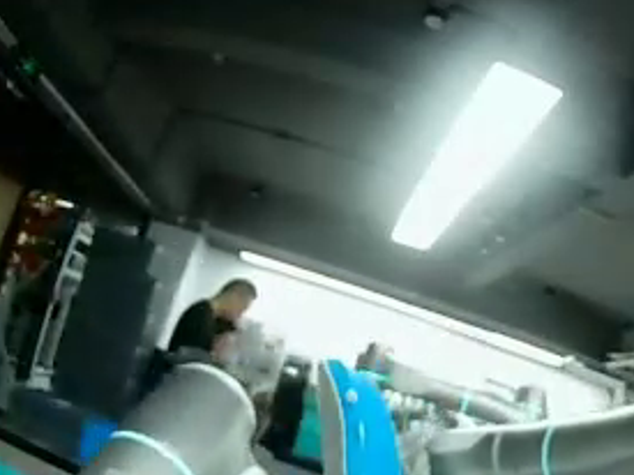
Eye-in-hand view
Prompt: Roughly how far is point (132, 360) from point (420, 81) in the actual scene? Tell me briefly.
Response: The 3D distance between point (132, 360) and point (420, 81) comes to 206.3cm.

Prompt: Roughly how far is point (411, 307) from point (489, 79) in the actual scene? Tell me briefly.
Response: The 3D distance between point (411, 307) and point (489, 79) comes to 327.5cm.

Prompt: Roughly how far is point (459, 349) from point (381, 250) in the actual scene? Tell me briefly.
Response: The 3D distance between point (459, 349) and point (381, 250) comes to 123.7cm.

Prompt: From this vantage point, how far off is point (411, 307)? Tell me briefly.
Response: The estimated depth of point (411, 307) from the camera is 464.0cm.

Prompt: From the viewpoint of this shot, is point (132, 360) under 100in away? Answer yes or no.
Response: Yes.

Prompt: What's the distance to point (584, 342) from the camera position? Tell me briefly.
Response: In camera coordinates, point (584, 342) has a depth of 425.1cm.

